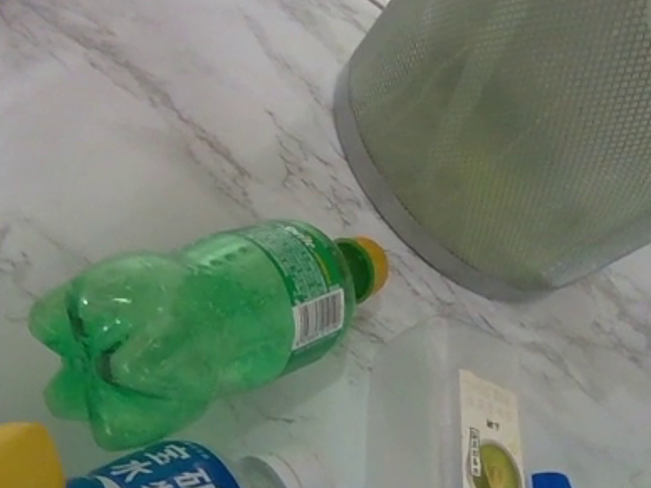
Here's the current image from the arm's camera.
Q: Should an alarm that triggers when the green bottle located at (158, 332) is left of the gripper in the camera view stay silent?
A: no
Q: Would swinging the camera left bring the green bottle located at (158, 332) closer to the middle of the image?
A: yes
